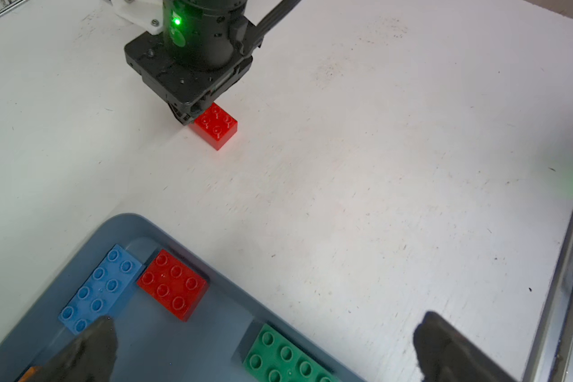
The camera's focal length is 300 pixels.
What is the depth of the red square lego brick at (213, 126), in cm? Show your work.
Real size ≈ 3.7 cm
Edges: (202, 138), (227, 113)
Size in the image = √((227 - 202)² + (138 - 113)²) = 35 px
Distance = focal length · real size / size in the image = 300 · 3.7 / 35 = 31.7 cm
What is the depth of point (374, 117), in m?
0.346
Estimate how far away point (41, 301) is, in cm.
23.0
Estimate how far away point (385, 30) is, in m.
0.409
